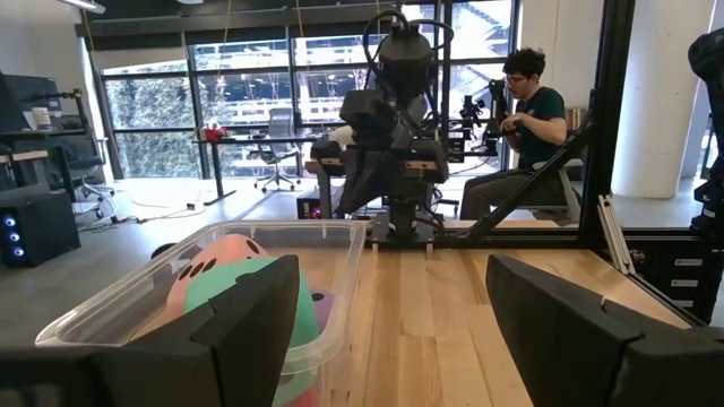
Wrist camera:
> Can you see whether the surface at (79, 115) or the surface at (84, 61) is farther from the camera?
The surface at (84, 61).
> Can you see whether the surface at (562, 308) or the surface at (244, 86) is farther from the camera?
The surface at (244, 86).
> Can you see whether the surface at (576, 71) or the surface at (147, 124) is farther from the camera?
The surface at (147, 124).
